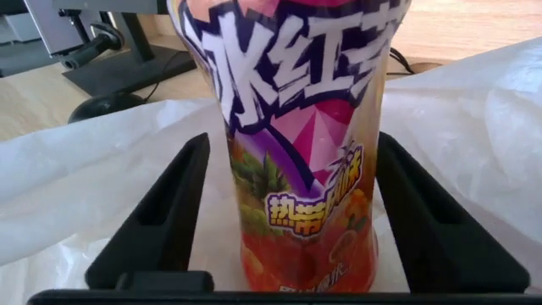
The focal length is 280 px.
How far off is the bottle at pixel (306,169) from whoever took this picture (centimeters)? Maybe 7.5 centimeters.
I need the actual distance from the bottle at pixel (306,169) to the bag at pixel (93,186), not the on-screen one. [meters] Close to 0.225 meters.
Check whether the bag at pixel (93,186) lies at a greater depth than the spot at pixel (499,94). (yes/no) yes
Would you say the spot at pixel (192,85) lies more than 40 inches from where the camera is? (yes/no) no
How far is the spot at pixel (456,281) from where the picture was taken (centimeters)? 6.5 centimeters, roughly.
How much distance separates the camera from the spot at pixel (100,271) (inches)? Estimated at 2.6 inches.
